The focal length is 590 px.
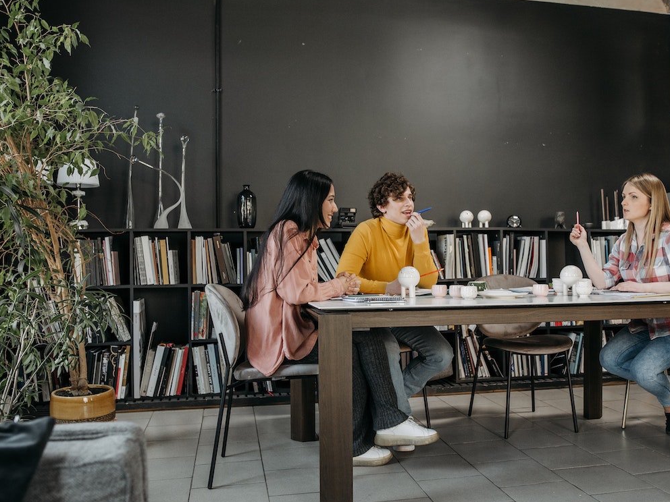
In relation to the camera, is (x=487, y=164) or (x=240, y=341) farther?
(x=487, y=164)

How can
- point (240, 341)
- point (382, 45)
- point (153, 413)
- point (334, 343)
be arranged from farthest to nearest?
point (382, 45)
point (153, 413)
point (240, 341)
point (334, 343)

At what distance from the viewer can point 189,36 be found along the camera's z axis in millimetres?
4138

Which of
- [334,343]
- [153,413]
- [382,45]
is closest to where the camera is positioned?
[334,343]

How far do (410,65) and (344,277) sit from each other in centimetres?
223

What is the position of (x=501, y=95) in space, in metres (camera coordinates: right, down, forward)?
(1.29, -1.20, 4.52)

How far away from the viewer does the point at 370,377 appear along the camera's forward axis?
2638mm

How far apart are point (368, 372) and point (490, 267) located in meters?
1.86

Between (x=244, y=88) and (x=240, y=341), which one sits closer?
(x=240, y=341)

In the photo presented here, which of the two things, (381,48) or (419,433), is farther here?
(381,48)

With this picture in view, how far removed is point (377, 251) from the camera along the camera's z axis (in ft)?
11.0

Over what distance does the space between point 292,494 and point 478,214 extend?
263 centimetres

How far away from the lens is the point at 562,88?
4616 mm

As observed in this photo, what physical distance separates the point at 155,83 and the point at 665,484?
3.77m

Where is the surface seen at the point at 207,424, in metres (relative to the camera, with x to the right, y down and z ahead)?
(-0.74, 1.00, 3.40)

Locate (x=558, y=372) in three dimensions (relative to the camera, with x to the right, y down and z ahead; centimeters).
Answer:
(165, 90, 427)

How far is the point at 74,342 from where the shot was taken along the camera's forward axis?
2727mm

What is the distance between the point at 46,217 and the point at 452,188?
2.81 metres

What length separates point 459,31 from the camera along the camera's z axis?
176 inches

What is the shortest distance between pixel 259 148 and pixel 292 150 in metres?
0.23

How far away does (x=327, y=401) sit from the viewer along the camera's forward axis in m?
2.13

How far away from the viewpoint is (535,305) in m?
2.27

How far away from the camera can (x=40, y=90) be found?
2.63 metres
